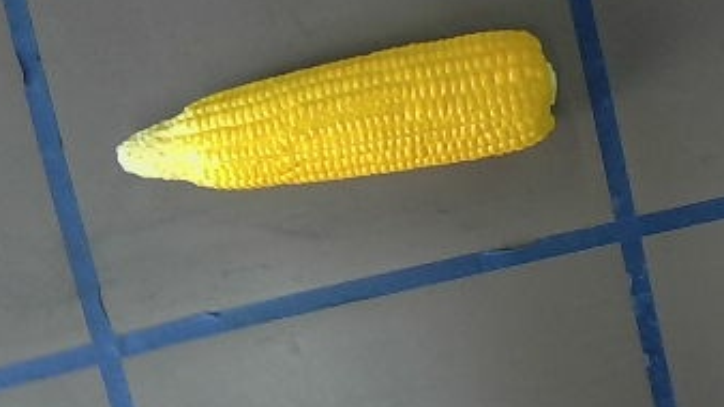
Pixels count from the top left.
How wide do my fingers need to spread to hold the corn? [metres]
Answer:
0.046 m.
